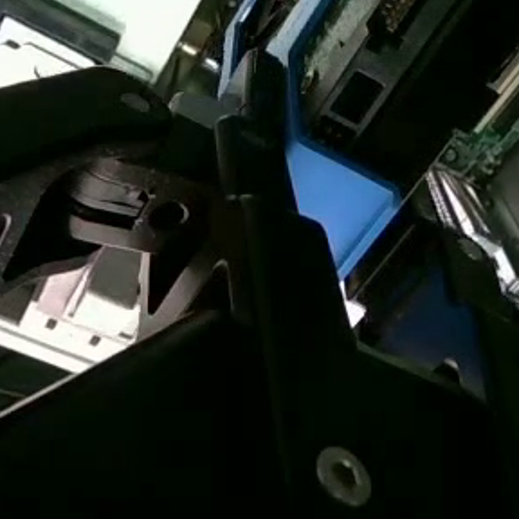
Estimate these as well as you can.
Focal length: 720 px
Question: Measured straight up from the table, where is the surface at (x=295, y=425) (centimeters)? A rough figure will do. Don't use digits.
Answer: Forty-one centimetres.

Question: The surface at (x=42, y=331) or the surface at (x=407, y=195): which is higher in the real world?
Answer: The surface at (x=407, y=195).

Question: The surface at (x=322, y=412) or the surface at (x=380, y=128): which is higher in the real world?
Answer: The surface at (x=322, y=412).

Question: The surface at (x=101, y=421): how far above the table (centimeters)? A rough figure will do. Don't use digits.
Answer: Forty-one centimetres.

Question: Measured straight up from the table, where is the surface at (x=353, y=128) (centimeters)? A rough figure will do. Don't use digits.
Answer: Thirty-four centimetres.

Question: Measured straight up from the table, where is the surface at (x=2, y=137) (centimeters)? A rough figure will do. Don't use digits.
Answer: Thirty-eight centimetres.

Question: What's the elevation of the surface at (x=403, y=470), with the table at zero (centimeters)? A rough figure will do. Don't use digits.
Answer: Forty-one centimetres.

